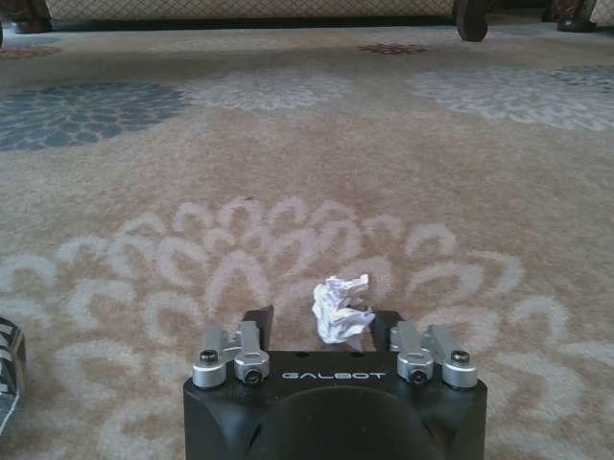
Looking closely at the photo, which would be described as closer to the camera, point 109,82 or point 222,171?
point 222,171

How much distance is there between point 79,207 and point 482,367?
0.347 metres

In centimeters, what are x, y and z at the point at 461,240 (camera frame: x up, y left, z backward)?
(-0.6, -12.6, -29.8)

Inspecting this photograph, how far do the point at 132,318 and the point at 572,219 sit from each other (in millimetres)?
355

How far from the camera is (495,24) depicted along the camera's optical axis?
5.458 feet

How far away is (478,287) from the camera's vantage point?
25.2 centimetres

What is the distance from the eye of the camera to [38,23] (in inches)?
56.41

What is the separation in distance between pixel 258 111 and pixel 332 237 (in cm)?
35.2

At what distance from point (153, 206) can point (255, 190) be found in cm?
9.5

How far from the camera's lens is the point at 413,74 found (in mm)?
802

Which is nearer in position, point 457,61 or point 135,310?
point 135,310

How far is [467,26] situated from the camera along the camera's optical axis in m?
1.211

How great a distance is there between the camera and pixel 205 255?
0.283 meters

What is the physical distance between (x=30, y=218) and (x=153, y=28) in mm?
1500

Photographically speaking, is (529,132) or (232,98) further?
(232,98)

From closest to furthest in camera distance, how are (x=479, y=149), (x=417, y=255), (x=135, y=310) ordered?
1. (x=135, y=310)
2. (x=417, y=255)
3. (x=479, y=149)

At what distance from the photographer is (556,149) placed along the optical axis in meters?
0.452

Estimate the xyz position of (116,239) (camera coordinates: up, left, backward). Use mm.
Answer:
(-5, 150, -301)

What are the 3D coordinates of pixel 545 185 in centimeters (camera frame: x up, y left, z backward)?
(4.7, -24.4, -37.5)

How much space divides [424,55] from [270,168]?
0.810 metres

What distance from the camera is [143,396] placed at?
18.7 centimetres

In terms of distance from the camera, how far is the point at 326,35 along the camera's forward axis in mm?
1346

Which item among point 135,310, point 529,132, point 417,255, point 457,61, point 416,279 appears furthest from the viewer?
point 457,61
